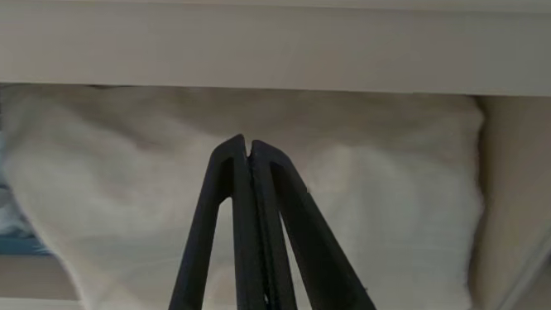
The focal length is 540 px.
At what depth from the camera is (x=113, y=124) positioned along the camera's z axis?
2.535 ft

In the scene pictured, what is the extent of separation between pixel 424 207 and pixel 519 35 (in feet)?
1.098

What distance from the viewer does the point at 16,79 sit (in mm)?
507

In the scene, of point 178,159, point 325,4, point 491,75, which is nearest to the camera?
point 325,4

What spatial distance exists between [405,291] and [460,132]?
0.243m

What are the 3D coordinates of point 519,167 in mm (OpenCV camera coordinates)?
(318, 17, 760)

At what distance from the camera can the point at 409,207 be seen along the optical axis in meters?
0.790

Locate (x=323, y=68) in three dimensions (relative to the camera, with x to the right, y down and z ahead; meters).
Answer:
(0.043, -0.082, 0.524)

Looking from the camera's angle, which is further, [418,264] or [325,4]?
[418,264]

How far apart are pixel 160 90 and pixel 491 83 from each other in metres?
0.449

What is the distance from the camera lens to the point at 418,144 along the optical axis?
0.794m

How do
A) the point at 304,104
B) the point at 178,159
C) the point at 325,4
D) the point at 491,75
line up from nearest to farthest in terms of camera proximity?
1. the point at 325,4
2. the point at 491,75
3. the point at 178,159
4. the point at 304,104

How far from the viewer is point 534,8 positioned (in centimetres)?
49.5

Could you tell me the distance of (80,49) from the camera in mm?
486

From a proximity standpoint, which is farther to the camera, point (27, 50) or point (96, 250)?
point (96, 250)

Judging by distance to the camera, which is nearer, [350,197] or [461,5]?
[461,5]

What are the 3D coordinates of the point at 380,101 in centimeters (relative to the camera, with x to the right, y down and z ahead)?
(15.2, -8.0, 83.7)

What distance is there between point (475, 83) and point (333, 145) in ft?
0.773

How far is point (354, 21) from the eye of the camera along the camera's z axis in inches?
19.32

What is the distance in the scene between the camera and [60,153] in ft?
2.440

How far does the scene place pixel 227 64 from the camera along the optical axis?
511mm

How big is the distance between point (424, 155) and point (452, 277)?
0.619 feet

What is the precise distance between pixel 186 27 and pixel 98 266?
43.5cm
